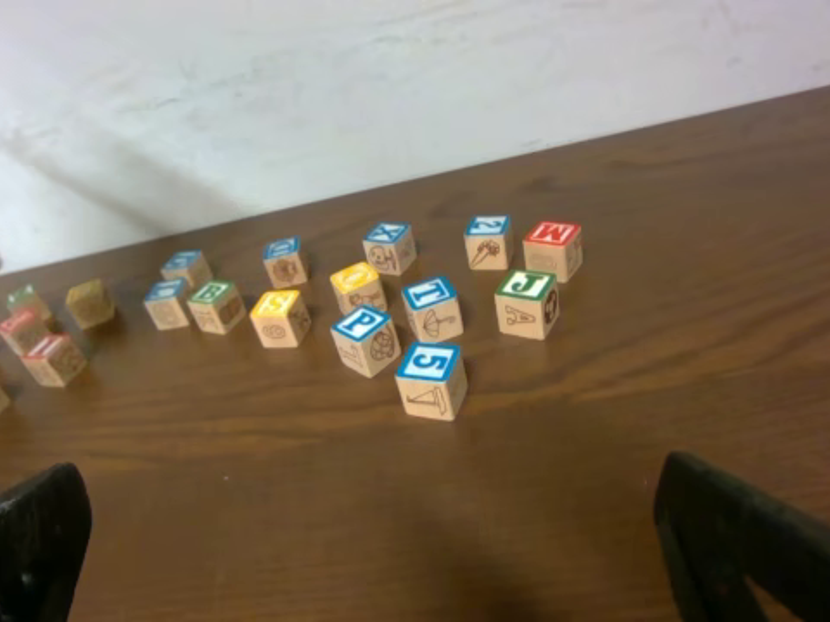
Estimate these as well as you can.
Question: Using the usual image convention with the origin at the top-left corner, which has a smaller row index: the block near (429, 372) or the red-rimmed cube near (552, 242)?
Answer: the red-rimmed cube

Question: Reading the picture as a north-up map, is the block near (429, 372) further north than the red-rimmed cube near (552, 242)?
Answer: no

